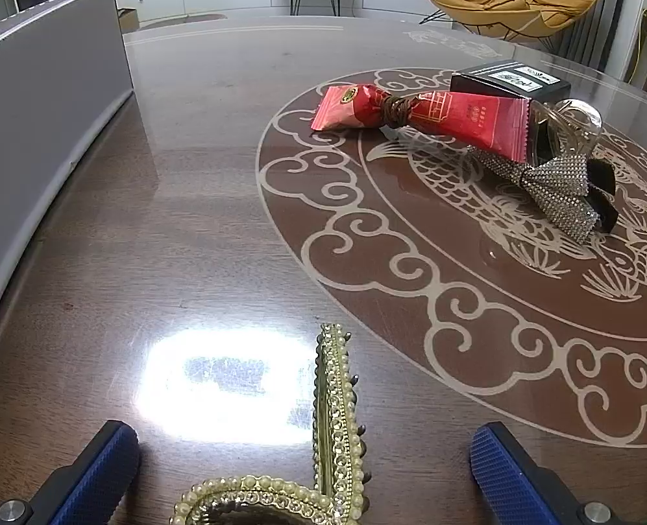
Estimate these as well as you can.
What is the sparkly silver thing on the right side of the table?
A glittery bow
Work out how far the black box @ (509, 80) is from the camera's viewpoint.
8.4 inches.
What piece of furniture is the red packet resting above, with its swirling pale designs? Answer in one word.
Table
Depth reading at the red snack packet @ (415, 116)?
7.8 inches.
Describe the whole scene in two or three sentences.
A gripper with two blue ridged pads is over a shiny brown table that has a round, dark reddish-brown area with pale scroll patterns. A red packet, a black box and a glittery silver bow sit together on the patterned area, and a beaded gold-coloured item is at the bottom between the pads. A grey panel stands on the left, and something yellow is in the background.
